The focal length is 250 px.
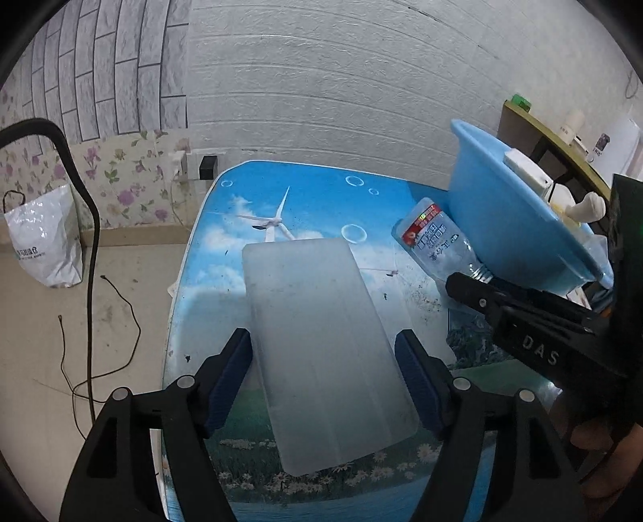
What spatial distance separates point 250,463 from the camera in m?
0.084

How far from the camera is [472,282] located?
138mm

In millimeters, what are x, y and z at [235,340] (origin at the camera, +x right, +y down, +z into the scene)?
(-38, 31, 99)

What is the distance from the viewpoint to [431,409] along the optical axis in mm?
68

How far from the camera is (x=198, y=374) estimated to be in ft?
0.247

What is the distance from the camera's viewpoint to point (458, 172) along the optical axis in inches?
7.98

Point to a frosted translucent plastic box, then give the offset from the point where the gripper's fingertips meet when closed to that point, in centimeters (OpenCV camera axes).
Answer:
[322, 341], offset (0.0, 0.1, -1.2)

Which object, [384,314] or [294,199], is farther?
[294,199]

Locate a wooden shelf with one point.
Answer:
(562, 149)

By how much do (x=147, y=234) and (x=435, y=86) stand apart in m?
1.013

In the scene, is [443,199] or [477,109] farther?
[477,109]

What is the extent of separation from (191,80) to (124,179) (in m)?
0.371

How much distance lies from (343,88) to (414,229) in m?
0.492

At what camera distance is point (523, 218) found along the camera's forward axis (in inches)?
5.25

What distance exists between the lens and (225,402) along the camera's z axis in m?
0.076

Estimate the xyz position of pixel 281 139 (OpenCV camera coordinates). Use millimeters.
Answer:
(-105, -330, 567)

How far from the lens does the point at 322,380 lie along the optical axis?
4.24 inches

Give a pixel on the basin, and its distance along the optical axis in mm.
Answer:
(502, 225), 158 mm

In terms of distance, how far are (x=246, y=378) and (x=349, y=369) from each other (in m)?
0.052

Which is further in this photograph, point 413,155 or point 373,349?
point 413,155

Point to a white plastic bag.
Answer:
(43,244)

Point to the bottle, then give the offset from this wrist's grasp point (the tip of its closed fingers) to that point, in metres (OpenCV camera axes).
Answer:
(435, 244), offset (0.086, -0.053, 0.043)

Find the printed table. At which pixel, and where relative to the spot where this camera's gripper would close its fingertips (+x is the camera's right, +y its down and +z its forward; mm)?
(289, 193), offset (-29, -100, 77)
